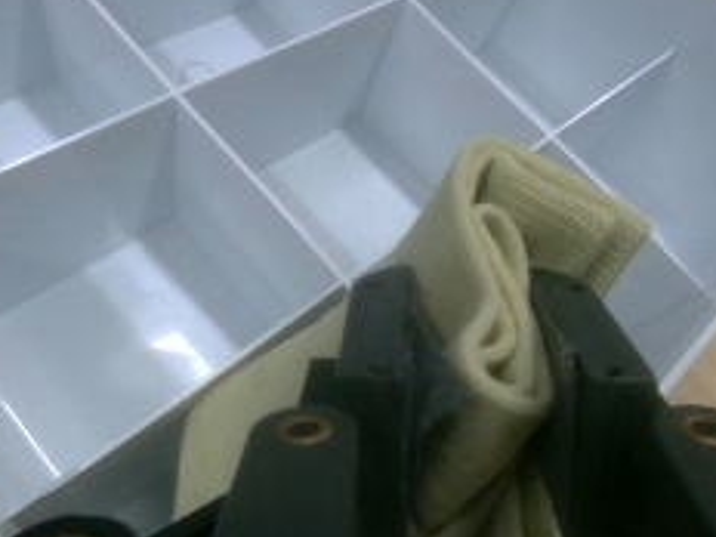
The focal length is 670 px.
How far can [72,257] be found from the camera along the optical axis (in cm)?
18.8

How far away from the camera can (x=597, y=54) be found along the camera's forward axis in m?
0.246

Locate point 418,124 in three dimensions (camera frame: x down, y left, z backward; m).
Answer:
(-0.048, -0.021, -0.225)

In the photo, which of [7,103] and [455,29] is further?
[455,29]

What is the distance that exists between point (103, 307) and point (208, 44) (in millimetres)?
107

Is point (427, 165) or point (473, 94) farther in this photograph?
point (427, 165)

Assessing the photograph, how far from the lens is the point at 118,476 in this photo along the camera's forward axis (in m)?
0.125

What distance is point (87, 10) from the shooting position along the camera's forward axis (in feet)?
0.575

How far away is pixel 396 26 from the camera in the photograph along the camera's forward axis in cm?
21.1

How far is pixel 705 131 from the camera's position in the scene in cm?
22.8

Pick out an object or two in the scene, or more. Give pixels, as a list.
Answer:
- beige sock (507, 310)

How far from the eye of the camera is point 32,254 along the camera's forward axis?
0.575ft

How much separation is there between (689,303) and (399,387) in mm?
138

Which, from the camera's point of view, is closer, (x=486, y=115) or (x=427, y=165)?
(x=486, y=115)

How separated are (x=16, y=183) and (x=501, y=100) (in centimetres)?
12.9

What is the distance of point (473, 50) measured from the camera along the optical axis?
0.271 metres

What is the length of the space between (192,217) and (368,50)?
7.6 centimetres

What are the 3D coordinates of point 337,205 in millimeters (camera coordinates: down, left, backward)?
(-21, 6, -228)
